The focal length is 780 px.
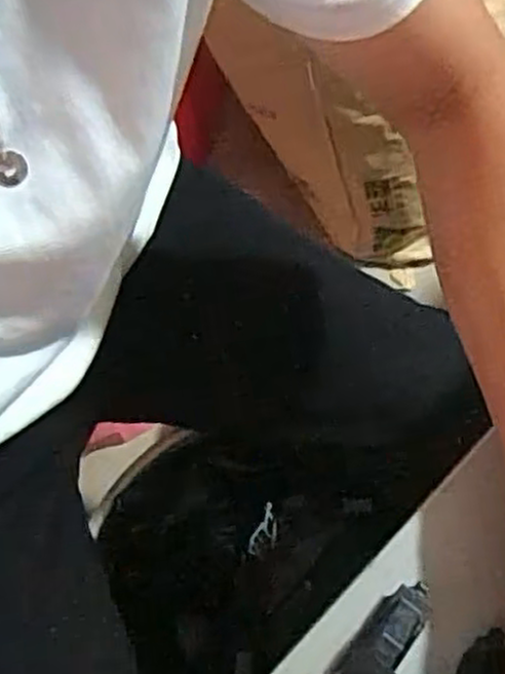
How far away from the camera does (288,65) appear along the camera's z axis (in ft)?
2.467

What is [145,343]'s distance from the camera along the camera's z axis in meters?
0.562

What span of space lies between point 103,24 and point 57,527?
326 millimetres

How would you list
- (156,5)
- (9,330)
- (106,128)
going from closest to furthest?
(156,5) < (106,128) < (9,330)

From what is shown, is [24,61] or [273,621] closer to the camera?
[24,61]

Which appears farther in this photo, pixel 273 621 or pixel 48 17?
pixel 273 621

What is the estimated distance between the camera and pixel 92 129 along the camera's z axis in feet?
0.912

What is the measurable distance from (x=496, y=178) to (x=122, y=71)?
6.43 inches

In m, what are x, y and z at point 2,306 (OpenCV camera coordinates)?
(-0.099, -0.012, 0.308)

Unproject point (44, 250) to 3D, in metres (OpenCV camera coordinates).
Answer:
(-0.077, -0.032, 0.291)

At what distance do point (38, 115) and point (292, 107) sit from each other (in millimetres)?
559

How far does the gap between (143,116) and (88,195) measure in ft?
0.115

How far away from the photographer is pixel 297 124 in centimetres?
81.4

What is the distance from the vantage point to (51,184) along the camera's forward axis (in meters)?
0.283

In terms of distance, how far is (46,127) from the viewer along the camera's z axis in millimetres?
272

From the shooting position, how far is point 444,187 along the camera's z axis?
35.8 cm

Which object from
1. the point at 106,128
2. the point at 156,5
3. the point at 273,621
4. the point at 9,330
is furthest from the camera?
the point at 273,621

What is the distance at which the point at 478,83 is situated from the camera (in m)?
0.341

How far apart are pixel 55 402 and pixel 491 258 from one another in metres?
0.230

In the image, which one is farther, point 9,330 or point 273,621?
point 273,621

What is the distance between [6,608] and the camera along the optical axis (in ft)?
1.471

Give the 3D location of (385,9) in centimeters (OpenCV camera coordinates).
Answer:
(5.0, -12.3, 30.1)
